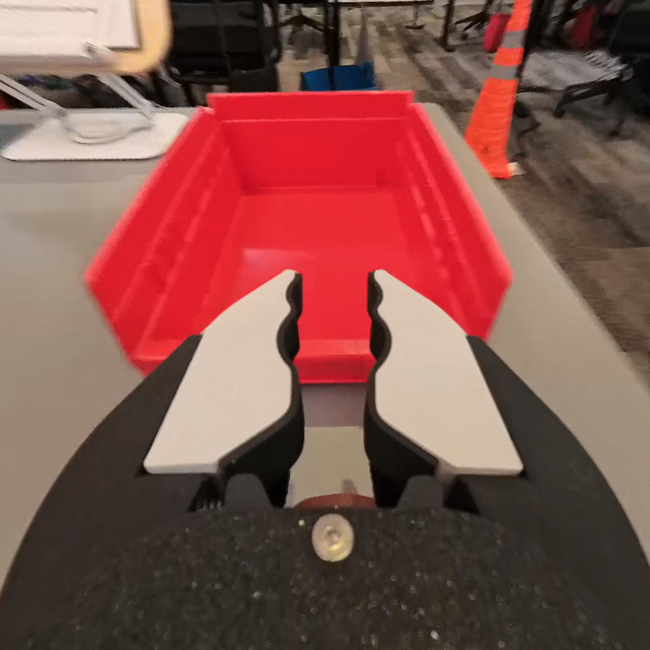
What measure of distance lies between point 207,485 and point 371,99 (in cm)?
39.2

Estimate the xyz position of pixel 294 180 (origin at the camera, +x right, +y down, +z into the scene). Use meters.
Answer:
(-0.037, -0.179, 0.408)

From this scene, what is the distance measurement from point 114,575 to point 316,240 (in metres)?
0.32

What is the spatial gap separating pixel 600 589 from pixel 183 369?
8.5cm

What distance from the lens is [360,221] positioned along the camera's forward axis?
0.36 m

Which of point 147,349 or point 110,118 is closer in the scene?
point 147,349

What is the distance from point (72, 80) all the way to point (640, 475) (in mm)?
4055

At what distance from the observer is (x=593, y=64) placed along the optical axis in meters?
2.88

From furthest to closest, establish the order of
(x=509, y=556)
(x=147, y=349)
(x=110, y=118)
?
1. (x=110, y=118)
2. (x=147, y=349)
3. (x=509, y=556)

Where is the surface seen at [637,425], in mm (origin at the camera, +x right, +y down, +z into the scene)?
(204, 64, 220)

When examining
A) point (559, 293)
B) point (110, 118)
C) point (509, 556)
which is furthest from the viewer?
point (110, 118)

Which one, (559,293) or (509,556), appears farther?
(559,293)

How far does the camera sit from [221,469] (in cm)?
6.5

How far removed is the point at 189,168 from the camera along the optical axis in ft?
0.94

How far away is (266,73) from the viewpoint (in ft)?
4.70

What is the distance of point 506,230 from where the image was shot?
352 millimetres

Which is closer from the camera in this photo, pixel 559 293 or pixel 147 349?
pixel 147 349

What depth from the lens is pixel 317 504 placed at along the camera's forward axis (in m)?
0.20

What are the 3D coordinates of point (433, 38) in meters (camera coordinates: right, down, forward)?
(1.270, -3.329, 3.666)

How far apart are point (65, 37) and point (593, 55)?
456.7 centimetres

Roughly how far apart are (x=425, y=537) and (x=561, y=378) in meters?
0.25

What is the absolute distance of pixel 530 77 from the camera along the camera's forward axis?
106.63 inches

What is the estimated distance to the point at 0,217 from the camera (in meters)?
0.39
